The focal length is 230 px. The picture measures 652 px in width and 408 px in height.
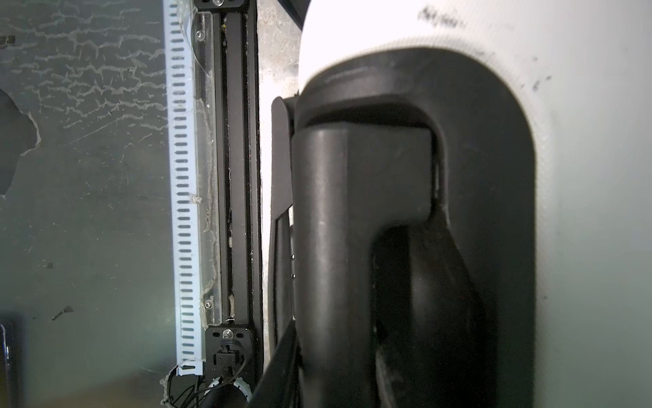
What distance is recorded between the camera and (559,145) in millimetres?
65

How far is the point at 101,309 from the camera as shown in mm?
344

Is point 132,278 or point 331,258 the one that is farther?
point 132,278

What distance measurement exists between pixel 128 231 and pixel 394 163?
1.373 feet

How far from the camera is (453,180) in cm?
6.5

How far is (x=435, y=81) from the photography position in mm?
64

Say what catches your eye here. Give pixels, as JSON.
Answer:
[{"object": "suitcase handle", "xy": [328, 229]}]

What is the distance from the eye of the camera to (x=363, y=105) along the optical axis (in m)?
0.066

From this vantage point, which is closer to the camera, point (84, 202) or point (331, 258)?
point (331, 258)

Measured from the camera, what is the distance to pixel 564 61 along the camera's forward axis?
0.063 metres

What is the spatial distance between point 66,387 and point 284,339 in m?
0.530

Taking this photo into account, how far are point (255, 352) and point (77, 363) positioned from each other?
0.281m

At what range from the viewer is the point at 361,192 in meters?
0.065

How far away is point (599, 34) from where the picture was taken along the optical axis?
62 mm

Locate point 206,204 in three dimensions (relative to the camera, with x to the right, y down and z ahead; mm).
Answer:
(-180, 3, 327)

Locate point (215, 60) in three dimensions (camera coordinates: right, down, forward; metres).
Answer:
(-0.163, -0.185, 0.319)
